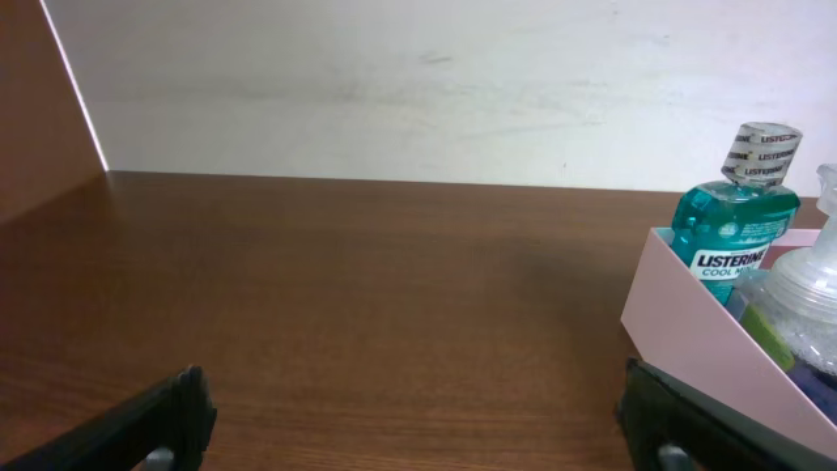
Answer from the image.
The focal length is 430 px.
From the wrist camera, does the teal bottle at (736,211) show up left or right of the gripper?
right
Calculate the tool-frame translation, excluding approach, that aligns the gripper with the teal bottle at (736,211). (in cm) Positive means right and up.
(20.3, -3.1)
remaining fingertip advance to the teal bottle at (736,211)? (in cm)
17.8
